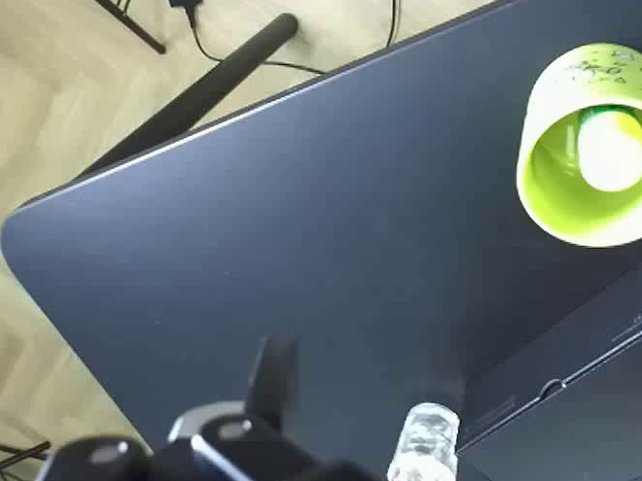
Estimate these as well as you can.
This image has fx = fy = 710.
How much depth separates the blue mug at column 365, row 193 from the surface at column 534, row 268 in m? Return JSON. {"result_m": null}
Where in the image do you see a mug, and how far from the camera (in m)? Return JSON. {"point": [595, 75], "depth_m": 0.372}
